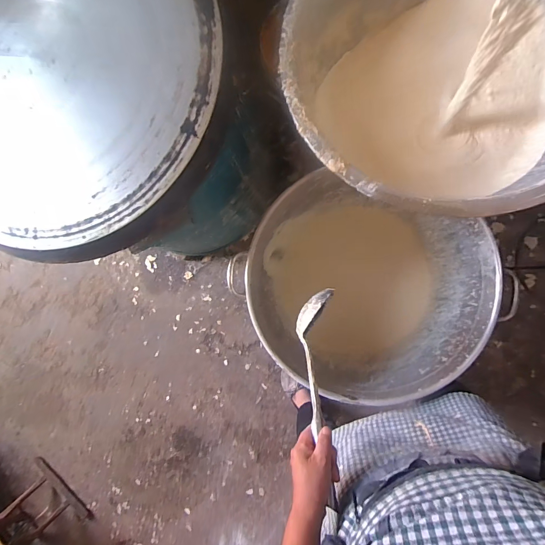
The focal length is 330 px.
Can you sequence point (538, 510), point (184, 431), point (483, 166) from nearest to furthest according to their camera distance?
1. point (538, 510)
2. point (483, 166)
3. point (184, 431)

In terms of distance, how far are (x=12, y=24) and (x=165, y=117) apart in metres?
0.349

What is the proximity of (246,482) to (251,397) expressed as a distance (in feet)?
1.028

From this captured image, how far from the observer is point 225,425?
1258mm

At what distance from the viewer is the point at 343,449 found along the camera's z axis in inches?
23.68

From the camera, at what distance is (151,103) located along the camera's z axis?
53.6 centimetres

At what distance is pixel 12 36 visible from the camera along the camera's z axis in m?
0.588

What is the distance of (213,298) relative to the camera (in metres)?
1.278

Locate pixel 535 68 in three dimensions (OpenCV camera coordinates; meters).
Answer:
(0.507, -0.393, 0.634)

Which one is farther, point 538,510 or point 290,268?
point 290,268

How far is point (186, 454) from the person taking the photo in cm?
128.2

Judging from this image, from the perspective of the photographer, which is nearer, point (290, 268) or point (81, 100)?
point (81, 100)

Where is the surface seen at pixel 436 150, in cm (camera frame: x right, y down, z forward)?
(33.2, -24.6, 66.9)

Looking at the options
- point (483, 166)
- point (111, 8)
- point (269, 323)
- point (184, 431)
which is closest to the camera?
point (111, 8)

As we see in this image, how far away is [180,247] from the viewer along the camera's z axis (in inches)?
38.01

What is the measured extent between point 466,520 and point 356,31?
0.820 metres

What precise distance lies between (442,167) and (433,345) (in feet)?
1.426

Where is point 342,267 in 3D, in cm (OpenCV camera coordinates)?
(25.2, -1.6, 119.5)

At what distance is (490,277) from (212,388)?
3.291 ft

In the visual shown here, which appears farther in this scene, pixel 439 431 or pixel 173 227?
pixel 173 227

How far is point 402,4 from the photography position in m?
0.664

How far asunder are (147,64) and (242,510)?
1.428 metres

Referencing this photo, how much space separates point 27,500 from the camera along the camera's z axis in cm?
134.9
